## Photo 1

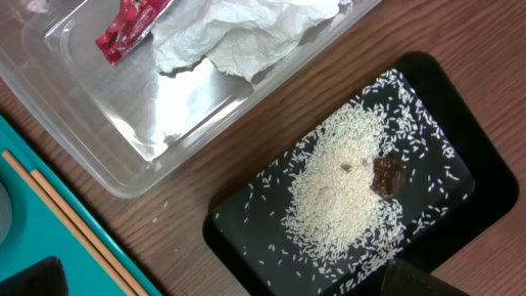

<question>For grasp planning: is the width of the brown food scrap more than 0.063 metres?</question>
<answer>No.</answer>
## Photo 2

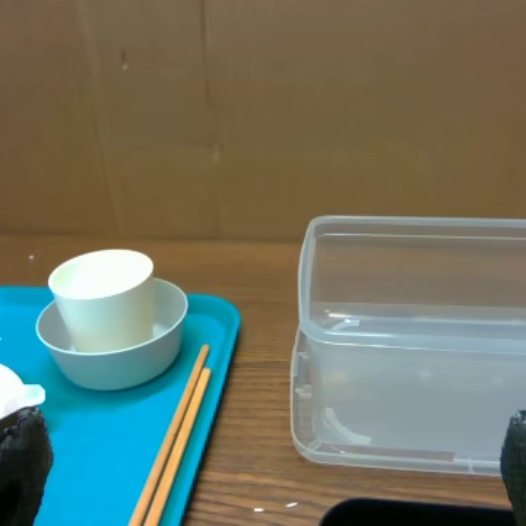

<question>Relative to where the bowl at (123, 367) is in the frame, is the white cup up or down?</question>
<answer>up</answer>
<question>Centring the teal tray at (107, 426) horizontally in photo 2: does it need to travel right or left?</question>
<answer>right</answer>
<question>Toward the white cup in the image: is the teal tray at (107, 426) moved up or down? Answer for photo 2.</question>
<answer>up</answer>
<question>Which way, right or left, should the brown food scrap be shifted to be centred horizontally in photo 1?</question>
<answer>left</answer>
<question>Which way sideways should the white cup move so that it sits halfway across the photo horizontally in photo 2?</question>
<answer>right</answer>
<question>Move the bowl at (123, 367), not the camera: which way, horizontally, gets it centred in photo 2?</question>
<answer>right</answer>
